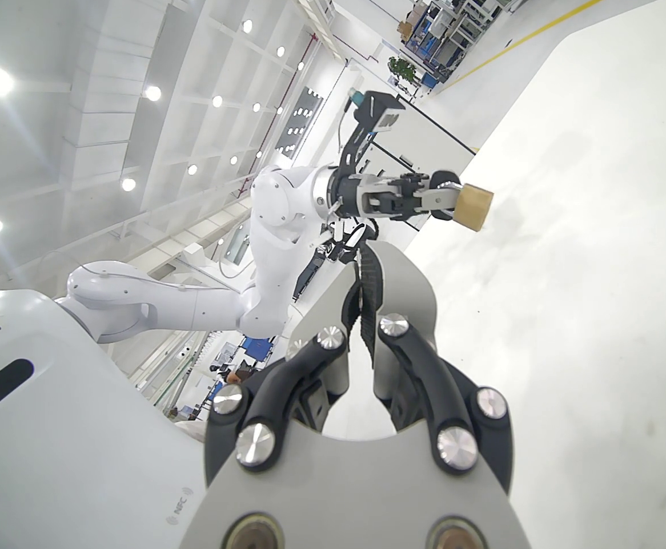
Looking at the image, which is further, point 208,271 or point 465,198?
point 208,271

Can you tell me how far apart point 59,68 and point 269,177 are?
12.189 ft

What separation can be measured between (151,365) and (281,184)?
6168 mm

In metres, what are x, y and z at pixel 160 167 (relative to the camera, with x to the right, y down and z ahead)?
(-2.761, -1.714, 4.227)

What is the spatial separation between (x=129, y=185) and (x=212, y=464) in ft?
16.77

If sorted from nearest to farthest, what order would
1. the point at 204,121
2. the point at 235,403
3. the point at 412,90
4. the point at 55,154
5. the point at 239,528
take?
the point at 239,528, the point at 235,403, the point at 55,154, the point at 204,121, the point at 412,90

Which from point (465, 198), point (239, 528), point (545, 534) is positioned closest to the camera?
point (239, 528)

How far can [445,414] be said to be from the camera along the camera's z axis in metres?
0.06

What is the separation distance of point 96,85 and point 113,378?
395.4cm

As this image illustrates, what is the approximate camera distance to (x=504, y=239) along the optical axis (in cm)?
31.8

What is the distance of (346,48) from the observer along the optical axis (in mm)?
5288

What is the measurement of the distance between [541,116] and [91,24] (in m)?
3.95

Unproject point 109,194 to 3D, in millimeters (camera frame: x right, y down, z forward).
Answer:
(-3196, -1139, 3772)

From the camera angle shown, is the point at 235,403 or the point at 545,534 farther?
the point at 545,534

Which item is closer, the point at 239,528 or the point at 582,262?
the point at 239,528

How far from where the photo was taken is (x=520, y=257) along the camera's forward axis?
0.28 metres

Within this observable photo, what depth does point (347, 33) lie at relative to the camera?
16.758 feet

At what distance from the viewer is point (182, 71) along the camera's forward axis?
3520 millimetres

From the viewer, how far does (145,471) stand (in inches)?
12.15

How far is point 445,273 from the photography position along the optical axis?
0.41 m

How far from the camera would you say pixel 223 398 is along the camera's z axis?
0.07 m

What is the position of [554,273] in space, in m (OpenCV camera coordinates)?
(0.198, -0.001, 0.229)

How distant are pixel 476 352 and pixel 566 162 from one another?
23.7cm
